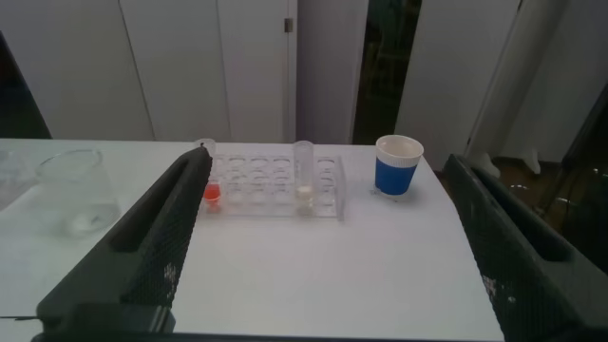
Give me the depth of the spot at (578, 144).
0.936 m

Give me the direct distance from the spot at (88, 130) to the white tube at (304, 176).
1.357 m

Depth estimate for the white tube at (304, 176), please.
0.466 m

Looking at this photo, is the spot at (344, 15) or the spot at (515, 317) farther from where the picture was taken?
the spot at (344, 15)

